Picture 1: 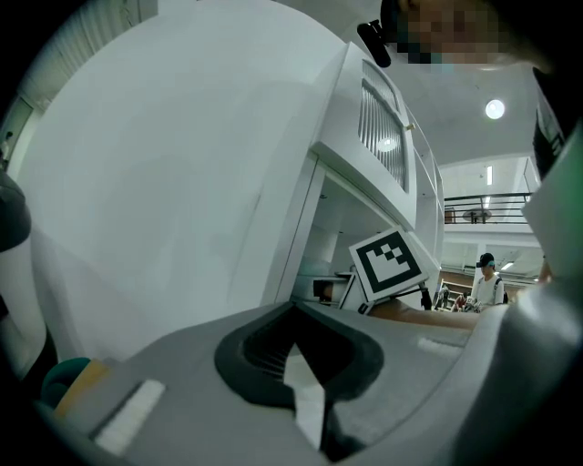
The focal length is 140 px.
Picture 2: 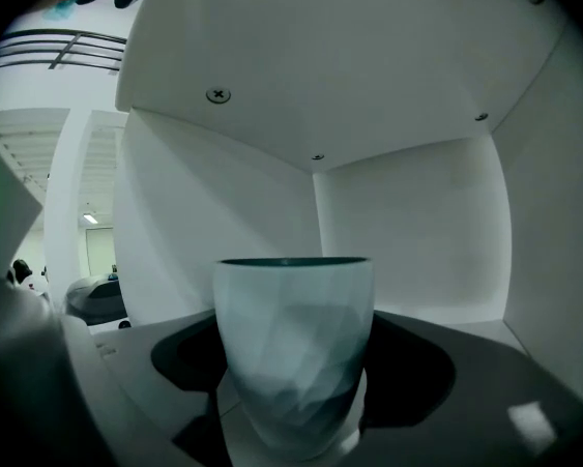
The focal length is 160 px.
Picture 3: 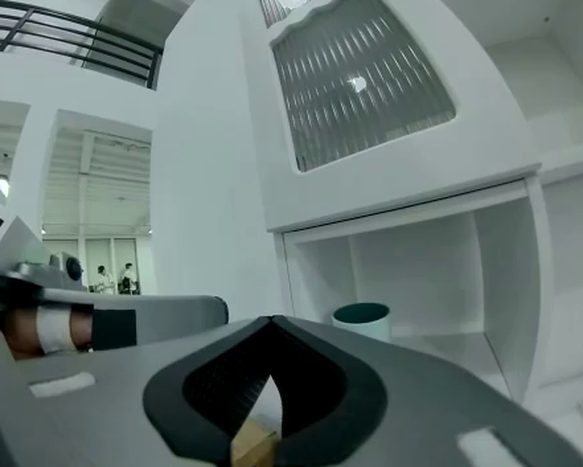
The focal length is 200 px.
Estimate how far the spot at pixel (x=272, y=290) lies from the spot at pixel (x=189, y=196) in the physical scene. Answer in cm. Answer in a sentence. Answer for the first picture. Taking depth into account, the spot at pixel (x=189, y=196) and the spot at pixel (x=272, y=290) are 28.8 cm apart.
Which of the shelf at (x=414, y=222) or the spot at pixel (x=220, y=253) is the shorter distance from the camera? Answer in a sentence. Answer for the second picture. The shelf at (x=414, y=222) and the spot at pixel (x=220, y=253) differ in depth, and the closer of them is the spot at pixel (x=220, y=253).
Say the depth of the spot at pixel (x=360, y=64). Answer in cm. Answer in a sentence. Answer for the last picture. The spot at pixel (x=360, y=64) appears at a camera distance of 18.1 cm.
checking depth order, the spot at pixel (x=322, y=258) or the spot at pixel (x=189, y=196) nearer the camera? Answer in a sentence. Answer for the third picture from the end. Between the spot at pixel (x=322, y=258) and the spot at pixel (x=189, y=196), the lens is nearest to the spot at pixel (x=189, y=196).
